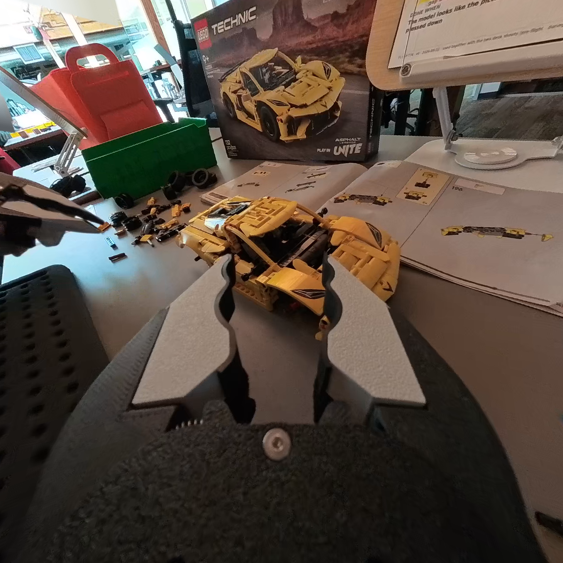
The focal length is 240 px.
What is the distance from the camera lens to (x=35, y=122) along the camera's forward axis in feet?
8.558

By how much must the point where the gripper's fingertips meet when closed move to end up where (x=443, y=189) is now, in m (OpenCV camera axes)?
(0.217, -0.108, 0.163)

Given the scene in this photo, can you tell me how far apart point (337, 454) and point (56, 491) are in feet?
0.183

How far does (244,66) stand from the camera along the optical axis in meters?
0.469

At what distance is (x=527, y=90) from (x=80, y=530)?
4145 millimetres

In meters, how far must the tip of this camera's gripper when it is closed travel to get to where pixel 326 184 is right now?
0.274

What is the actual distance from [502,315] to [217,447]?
23.4 cm

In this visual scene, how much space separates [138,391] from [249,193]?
0.430 metres

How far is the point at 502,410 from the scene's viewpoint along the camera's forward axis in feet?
0.477

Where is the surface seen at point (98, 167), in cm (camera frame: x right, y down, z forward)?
(-37.9, -23.5, 48.8)

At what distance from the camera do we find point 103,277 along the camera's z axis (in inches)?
13.63

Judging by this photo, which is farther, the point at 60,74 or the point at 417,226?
the point at 60,74

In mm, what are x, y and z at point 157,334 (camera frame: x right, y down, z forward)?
(-43, 18, 81)

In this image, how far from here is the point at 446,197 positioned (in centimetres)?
30.5

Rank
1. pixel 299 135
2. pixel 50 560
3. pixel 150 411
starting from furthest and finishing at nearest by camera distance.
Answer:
pixel 299 135, pixel 150 411, pixel 50 560

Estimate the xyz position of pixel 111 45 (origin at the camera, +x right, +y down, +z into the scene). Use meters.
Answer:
(-3.170, -4.408, 4.414)

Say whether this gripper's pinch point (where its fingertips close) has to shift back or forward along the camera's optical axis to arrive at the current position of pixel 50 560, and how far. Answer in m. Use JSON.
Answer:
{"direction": "back", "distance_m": 0.116}

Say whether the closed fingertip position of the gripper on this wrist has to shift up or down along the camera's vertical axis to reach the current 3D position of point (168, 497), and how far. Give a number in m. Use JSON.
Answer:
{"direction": "down", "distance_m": 0.054}

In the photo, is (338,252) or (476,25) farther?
(476,25)

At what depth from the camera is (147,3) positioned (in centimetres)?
376.5

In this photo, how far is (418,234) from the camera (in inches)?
10.65

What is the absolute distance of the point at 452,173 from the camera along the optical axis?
35.2 cm

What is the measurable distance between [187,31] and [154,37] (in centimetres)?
425.9

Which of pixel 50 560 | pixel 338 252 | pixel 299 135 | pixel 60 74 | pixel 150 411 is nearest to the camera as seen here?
pixel 50 560

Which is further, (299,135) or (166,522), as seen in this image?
(299,135)

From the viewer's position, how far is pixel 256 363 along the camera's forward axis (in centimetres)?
20.1

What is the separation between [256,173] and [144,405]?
0.528 metres
